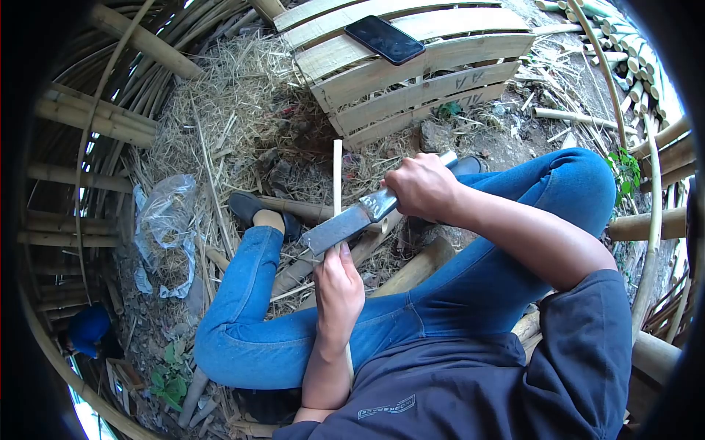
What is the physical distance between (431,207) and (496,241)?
0.330 ft

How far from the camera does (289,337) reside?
0.358 m

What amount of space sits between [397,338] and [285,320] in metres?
0.213

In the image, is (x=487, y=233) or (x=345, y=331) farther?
(x=345, y=331)

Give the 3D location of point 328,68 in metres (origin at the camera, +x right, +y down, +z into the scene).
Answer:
(-0.055, -0.288, 0.333)

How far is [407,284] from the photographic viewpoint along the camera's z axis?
0.552 meters

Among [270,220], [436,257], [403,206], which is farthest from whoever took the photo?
[270,220]

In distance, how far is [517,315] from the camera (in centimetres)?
31.3

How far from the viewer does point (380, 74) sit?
14.39 inches

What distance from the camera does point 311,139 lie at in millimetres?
702

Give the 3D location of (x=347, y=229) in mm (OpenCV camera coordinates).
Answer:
(-15, 2, 303)

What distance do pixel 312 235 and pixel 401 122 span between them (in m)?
0.484

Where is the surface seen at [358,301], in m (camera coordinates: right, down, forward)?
(0.000, 0.101, 0.297)

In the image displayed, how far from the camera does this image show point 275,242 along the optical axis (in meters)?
0.572

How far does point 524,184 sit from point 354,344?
417 mm

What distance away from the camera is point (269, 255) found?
0.538 metres

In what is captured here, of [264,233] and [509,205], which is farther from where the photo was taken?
[264,233]

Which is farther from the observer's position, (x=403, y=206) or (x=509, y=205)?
(x=403, y=206)

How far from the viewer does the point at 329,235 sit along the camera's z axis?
0.983 feet

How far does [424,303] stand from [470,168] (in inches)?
15.71

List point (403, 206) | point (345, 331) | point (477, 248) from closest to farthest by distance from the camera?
point (345, 331)
point (403, 206)
point (477, 248)

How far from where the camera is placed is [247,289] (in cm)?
43.7

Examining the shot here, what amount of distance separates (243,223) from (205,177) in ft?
0.938
